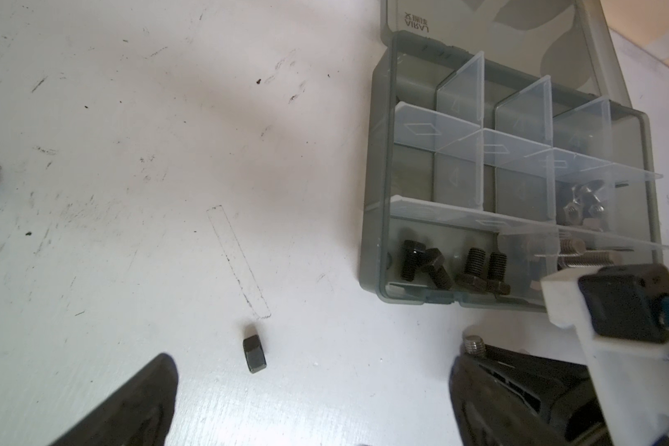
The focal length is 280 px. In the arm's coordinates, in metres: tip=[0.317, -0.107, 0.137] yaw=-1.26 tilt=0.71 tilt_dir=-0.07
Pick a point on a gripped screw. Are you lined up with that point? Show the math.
Gripped screw: pixel (473, 342)
Going straight down, the gripper lands at: (264, 314)
Error right in the picture ~ 0.189 m
Error up in the picture ~ -0.030 m
Picture right, in the arm's axes = (cos(yaw), sin(yaw)) = (cos(-1.26), sin(-1.26)) = (0.306, -0.952)
Picture up, in the arm's axes = (-sin(yaw), cos(yaw)) = (0.952, 0.306)
Move = error right * picture right + error up * picture up = 0.189 * (0.306, -0.952) + (-0.030) * (0.952, 0.306) = (0.029, -0.189) m
New position = tip + move = (0.317, -0.107) + (0.029, -0.189) = (0.346, -0.296) m
Length of the move = sqrt(0.029**2 + (-0.189)**2) = 0.191 m
Lined up (within 0.02 m)? 0.191 >= 0.02, so no
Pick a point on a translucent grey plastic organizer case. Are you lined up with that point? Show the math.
Translucent grey plastic organizer case: pixel (489, 134)
Going straight down, the gripper lands at: (264, 314)
Error right in the picture ~ 0.166 m
Error up in the picture ~ 0.131 m
Picture right, in the arm's axes = (cos(yaw), sin(yaw)) = (cos(-1.26), sin(-1.26)) = (0.306, -0.952)
Picture up, in the arm's axes = (-sin(yaw), cos(yaw)) = (0.952, 0.306)
Move = error right * picture right + error up * picture up = 0.166 * (0.306, -0.952) + 0.131 * (0.952, 0.306) = (0.176, -0.118) m
New position = tip + move = (0.317, -0.107) + (0.176, -0.118) = (0.493, -0.225) m
Length of the move = sqrt(0.176**2 + (-0.118)**2) = 0.212 m
Lined up (within 0.02 m)? 0.212 >= 0.02, so no
